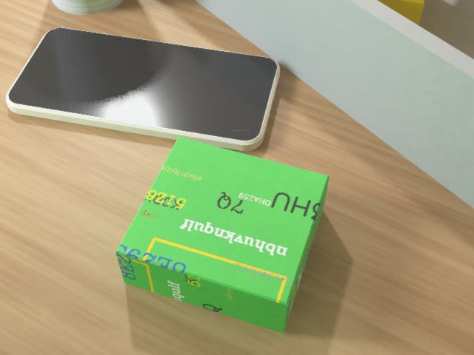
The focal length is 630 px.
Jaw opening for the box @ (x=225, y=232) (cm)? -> 8.2 cm.
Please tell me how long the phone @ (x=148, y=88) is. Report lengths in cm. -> 15.8 cm.
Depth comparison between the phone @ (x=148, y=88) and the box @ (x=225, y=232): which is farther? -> The phone.
